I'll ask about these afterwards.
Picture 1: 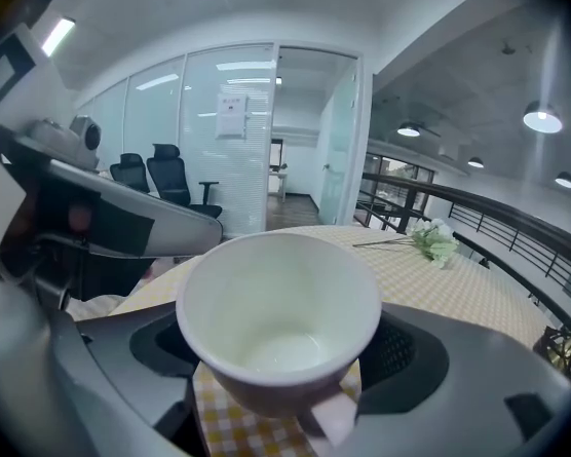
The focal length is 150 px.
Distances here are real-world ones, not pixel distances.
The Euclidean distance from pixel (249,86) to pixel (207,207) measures 1.4 m.
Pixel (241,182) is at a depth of 1.6 m.
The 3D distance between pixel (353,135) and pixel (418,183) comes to 0.9 m.
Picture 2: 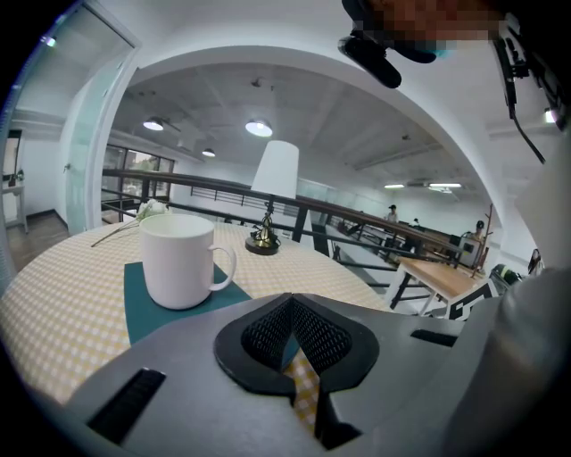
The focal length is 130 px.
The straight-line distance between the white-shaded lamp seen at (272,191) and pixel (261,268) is 0.2 m.
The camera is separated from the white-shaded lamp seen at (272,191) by 0.4 m.
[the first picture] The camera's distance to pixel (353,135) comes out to 1.4 m.
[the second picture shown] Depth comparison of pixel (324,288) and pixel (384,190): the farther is pixel (384,190).
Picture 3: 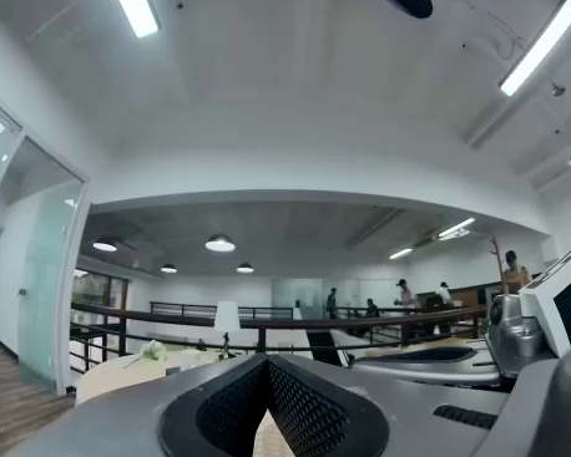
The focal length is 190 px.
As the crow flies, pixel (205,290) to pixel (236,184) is 5.3 m.
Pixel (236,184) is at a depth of 1.7 m.
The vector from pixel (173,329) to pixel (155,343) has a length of 5.9 m.
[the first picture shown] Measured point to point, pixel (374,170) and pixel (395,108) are 2.0 m apart.
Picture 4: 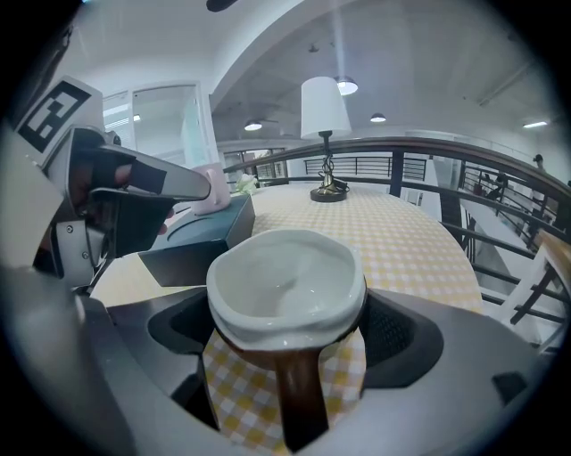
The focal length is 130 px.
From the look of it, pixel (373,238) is 0.2 m from the camera.
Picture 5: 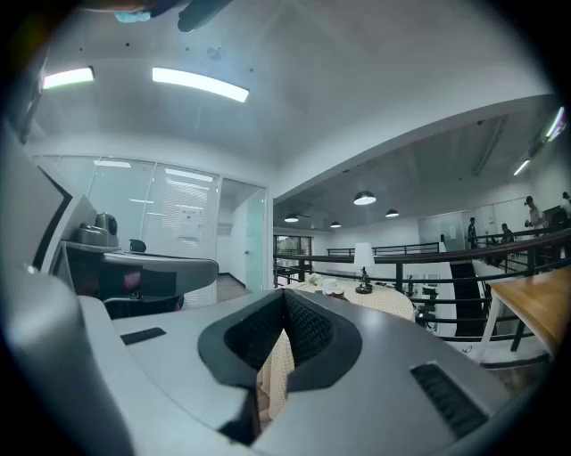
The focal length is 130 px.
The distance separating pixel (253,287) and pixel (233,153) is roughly 2.7 m.
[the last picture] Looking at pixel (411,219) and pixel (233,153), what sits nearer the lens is pixel (233,153).
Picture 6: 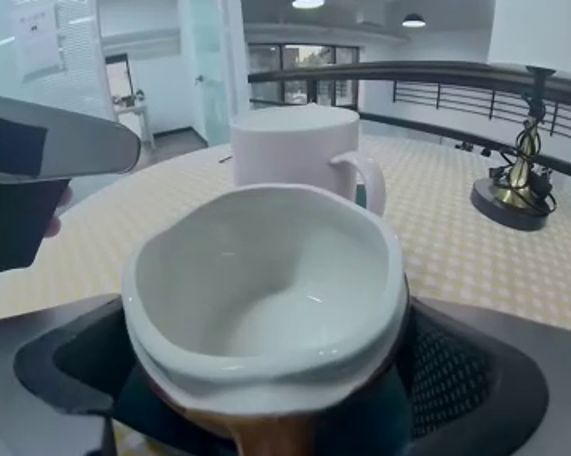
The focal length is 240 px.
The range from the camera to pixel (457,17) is 3.1 m.
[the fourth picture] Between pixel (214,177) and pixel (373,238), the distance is 0.3 m.
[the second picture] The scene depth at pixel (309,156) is 5.2 m.
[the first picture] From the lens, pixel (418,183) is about 0.9 m away.
